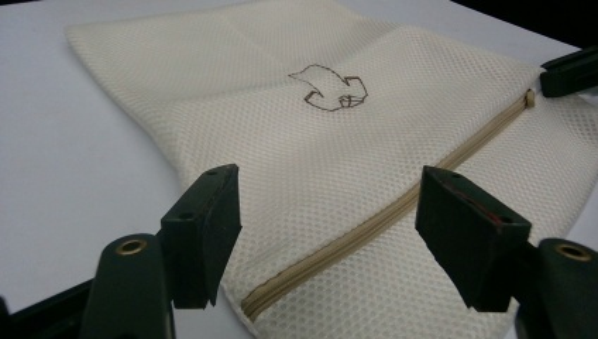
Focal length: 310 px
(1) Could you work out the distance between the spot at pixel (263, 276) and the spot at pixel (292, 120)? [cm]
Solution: As the crow flies, the spot at pixel (263, 276) to the spot at pixel (292, 120) is 12.2 cm.
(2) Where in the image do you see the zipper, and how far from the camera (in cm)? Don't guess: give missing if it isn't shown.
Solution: (394, 205), 18.3 cm
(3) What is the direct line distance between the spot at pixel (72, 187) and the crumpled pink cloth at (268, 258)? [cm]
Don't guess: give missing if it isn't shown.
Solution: missing
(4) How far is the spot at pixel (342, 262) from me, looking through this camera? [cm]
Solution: The z-distance from the camera to the spot at pixel (342, 262) is 15.9 cm.
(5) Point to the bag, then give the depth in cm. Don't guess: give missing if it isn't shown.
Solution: (310, 163), 20.4 cm
